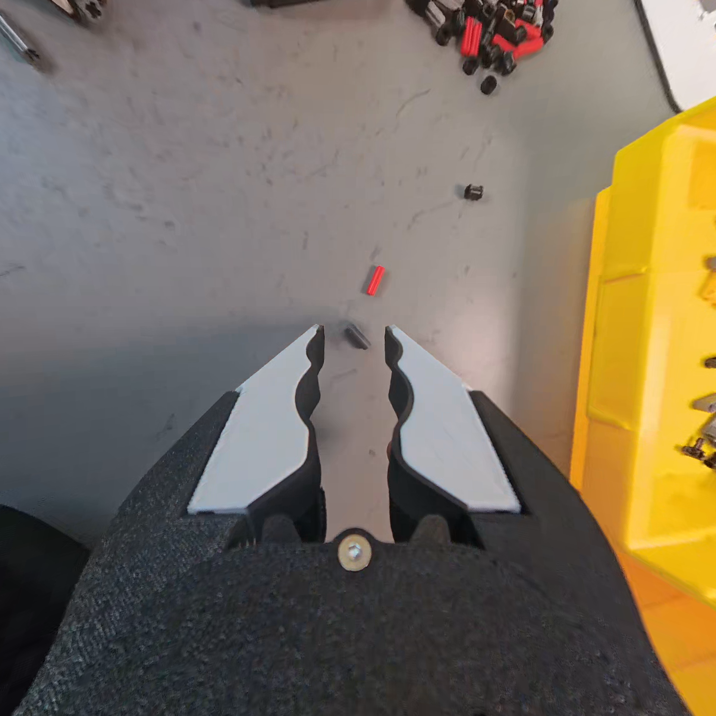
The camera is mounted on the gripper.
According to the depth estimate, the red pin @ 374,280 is 16 cm from the camera.
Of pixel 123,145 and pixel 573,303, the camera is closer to pixel 123,145.
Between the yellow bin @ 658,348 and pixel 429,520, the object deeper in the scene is the yellow bin @ 658,348.
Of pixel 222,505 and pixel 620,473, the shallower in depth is pixel 222,505.
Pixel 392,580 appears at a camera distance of 5 cm.
